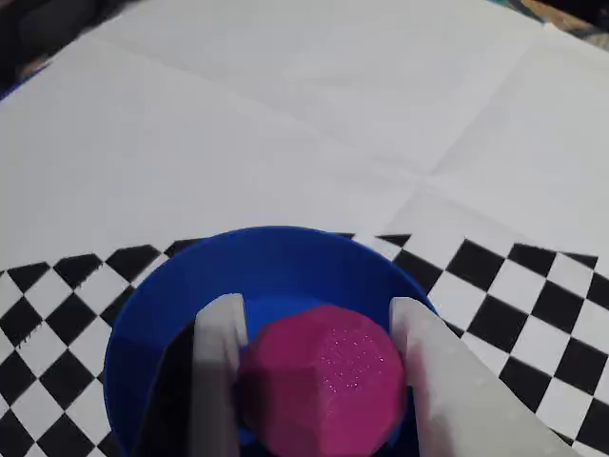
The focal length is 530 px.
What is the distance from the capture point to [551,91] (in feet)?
0.99

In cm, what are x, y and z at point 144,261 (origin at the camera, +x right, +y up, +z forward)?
(-8.5, -1.6, 21.0)

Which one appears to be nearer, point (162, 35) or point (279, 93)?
point (279, 93)

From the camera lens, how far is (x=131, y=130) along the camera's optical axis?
0.884ft

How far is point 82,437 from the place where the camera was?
0.15 metres

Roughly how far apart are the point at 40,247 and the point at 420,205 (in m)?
0.18

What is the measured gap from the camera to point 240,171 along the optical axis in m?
0.25

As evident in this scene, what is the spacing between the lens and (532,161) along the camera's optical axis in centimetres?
25.6

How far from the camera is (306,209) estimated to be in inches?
9.10

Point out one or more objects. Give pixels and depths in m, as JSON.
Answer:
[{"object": "pink ball", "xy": [324, 382], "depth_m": 0.090}, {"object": "blue box", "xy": [161, 313], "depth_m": 0.167}]

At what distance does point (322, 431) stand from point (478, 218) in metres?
0.16

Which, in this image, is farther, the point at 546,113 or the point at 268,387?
the point at 546,113

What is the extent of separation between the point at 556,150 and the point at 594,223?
52mm

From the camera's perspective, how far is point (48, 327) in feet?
0.60

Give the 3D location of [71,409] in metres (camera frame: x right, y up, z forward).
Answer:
(-0.103, -0.070, 0.160)

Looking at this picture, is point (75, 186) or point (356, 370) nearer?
point (356, 370)

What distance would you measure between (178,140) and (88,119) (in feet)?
0.24

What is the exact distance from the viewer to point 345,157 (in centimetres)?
25.5
